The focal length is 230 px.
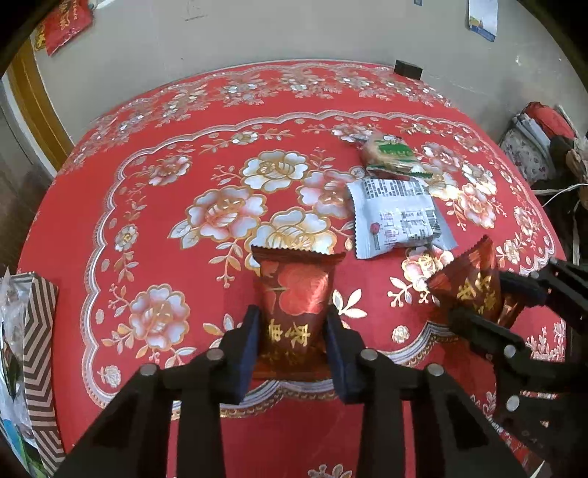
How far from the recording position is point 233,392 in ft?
0.206

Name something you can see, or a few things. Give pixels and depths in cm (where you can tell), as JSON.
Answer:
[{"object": "brown-and-white striped box", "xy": [39, 331]}, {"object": "cluttered chair", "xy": [540, 147]}, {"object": "green-labelled biscuit packet", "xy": [391, 153], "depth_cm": 17.0}, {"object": "small black block", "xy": [407, 69]}, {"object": "red flowered tablecloth", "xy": [184, 331], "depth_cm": 12.4}, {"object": "white-grey packet", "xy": [397, 217], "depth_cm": 14.1}]

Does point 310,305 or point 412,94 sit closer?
point 310,305

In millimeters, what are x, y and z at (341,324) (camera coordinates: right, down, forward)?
(24, 34, 101)

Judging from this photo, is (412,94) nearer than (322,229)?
No

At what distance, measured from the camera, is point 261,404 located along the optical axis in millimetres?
105

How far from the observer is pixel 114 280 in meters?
0.138

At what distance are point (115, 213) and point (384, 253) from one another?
0.243 metres

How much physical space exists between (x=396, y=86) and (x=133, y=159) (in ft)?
1.554

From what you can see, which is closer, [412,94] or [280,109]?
[280,109]

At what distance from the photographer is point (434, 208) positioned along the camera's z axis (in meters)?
0.144

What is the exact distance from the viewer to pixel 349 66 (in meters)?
0.374

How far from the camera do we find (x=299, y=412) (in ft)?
0.338

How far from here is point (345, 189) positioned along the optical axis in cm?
17.8

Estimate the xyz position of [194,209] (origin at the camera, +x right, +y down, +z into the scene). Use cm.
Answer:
(-7.7, -3.5, 16.9)

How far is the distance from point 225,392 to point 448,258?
17.5 centimetres

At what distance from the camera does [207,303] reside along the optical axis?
13.3 centimetres

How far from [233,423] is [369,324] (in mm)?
101
